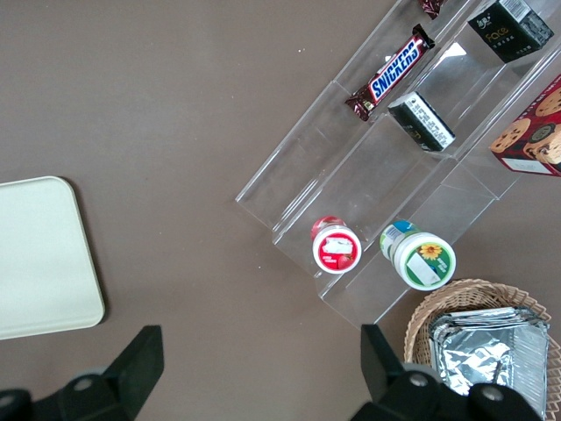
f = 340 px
- Please report the distance between the lens and pixel column 337, row 65.
- 0.509 metres
- Looking at this photo, what's the depth of pixel column 207, row 172?
- 0.541 metres
- Pixel column 130, row 201 from pixel column 1, row 271, distance?
- 0.264 metres
- What's the range from the camera to pixel column 464, row 392?
- 0.535 metres
- is pixel column 532, row 317 more distant from the lens than pixel column 118, row 345
Write 1 for yes and 0 for no.
- 0
- Straight-line distance, pixel column 118, row 345 to pixel column 464, row 392?
- 0.588 metres
- Depth estimate for pixel column 1, row 271, please.
- 0.575 metres
